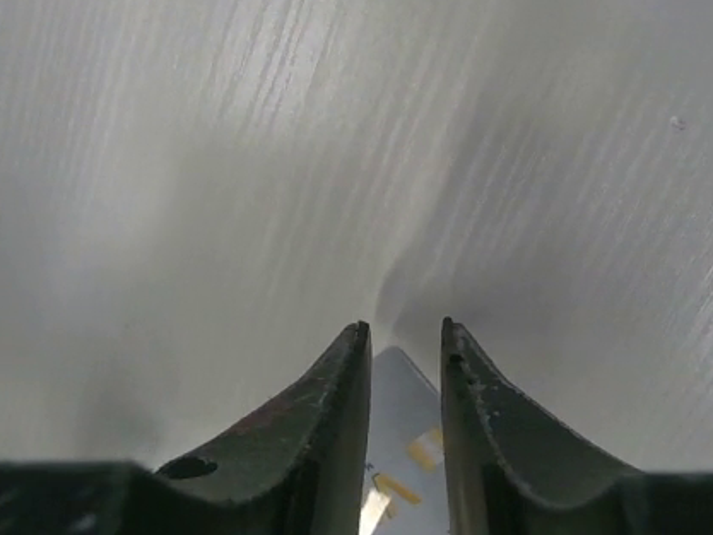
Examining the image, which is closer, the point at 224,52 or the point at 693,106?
the point at 693,106

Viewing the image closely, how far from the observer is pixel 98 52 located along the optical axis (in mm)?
166

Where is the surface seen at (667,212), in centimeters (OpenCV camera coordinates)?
(6.3, -1.1, 12.9)

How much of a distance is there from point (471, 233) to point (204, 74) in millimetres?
72

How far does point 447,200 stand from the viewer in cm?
14.5

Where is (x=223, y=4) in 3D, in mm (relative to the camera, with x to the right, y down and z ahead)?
(-29, -59, 150)

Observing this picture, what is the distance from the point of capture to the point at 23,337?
20.2 centimetres

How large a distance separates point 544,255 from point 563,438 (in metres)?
0.063

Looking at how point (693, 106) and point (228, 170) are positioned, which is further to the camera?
point (228, 170)

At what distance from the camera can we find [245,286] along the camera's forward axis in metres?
0.170

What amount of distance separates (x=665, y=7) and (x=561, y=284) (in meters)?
0.059

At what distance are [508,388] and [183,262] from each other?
0.326ft

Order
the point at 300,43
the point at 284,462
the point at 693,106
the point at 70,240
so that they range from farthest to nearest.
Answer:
the point at 70,240 > the point at 300,43 > the point at 693,106 > the point at 284,462

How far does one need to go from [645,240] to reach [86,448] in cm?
16.8

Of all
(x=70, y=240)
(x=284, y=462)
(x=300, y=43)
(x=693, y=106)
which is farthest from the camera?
(x=70, y=240)

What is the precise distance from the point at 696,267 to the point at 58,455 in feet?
0.613

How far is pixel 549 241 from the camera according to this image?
14.0cm

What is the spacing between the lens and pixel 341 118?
0.487 feet

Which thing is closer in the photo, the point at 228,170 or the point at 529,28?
the point at 529,28

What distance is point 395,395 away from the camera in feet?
0.538

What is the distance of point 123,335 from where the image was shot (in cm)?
18.9

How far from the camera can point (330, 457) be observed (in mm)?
80

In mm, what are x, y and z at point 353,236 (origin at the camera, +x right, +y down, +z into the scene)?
(0, -7, 156)
